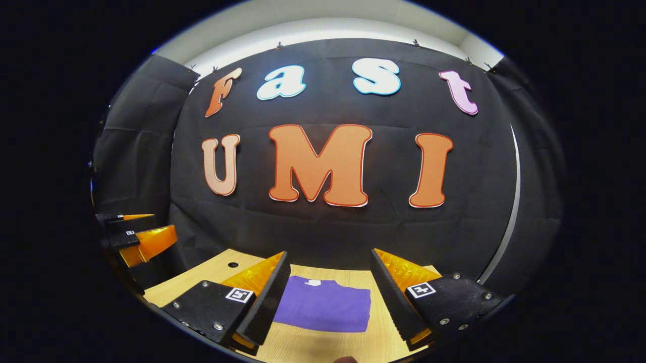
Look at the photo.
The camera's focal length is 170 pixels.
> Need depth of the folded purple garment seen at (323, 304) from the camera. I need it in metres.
0.395 meters
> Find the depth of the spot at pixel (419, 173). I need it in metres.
0.489 meters
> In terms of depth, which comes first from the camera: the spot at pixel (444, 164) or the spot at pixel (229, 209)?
the spot at pixel (444, 164)
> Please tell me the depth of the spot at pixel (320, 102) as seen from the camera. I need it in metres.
0.496 meters
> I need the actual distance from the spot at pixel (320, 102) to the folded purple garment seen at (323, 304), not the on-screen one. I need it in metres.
0.781 meters
